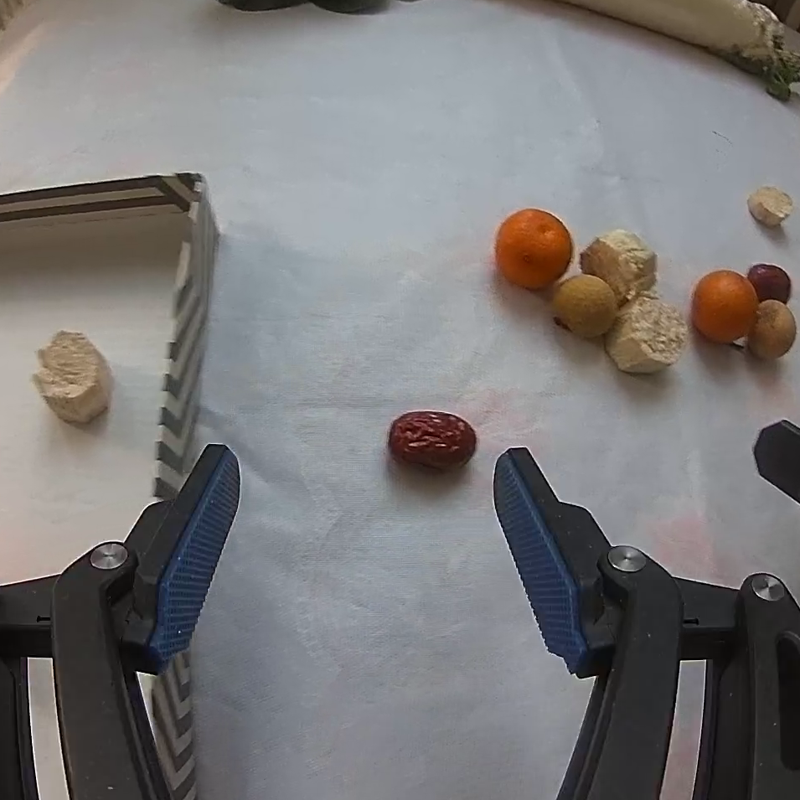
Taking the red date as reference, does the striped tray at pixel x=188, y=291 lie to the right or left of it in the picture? left
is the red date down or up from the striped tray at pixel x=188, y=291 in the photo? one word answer down
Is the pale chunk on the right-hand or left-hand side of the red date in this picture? left
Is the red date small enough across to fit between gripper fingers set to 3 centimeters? yes
